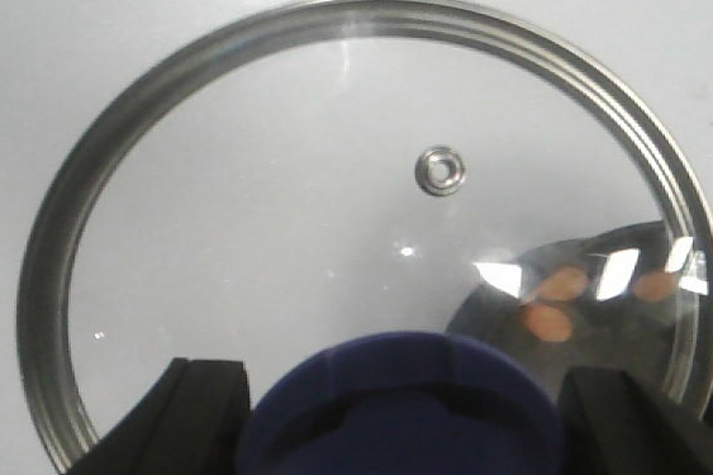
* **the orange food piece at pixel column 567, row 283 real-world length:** 2.1 cm
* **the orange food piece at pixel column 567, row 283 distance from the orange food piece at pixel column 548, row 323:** 2.0 cm
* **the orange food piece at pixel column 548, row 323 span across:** 1.6 cm
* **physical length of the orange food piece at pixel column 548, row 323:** 2.3 cm
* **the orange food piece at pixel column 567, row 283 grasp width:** 1.4 cm
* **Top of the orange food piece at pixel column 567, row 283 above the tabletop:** 5.6 cm
